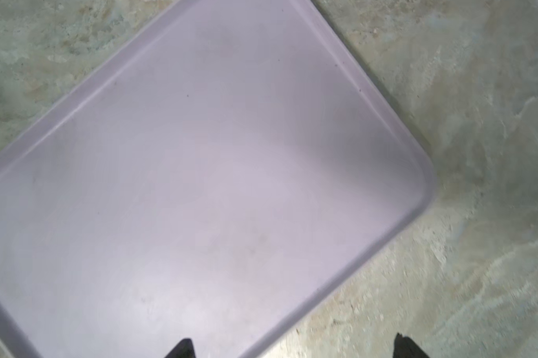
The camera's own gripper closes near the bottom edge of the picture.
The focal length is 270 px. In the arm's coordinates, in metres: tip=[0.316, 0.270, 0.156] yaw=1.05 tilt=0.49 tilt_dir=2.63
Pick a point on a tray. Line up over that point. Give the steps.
Tray: pixel (224, 171)
Where the gripper would land: (290, 265)
Offset right in the image: about -0.059 m
Offset up in the image: about 0.079 m
Image right, in the arm's axes = (cos(yaw), sin(yaw)) = (cos(1.05), sin(1.05)) = (0.498, 0.867)
Image up, in the arm's axes = (-sin(yaw), cos(yaw)) = (-0.867, 0.498)
Move = offset right * image right + offset up * image up = -0.059 * (0.498, 0.867) + 0.079 * (-0.867, 0.498) = (-0.098, -0.012) m
Target = tip + move = (0.316, 0.270) + (-0.098, -0.012) = (0.218, 0.258) m
Distance to move = sqrt((-0.098)^2 + (-0.012)^2) = 0.099 m
Lined up before moving (within 0.02 m)? 0.099 >= 0.02, so no
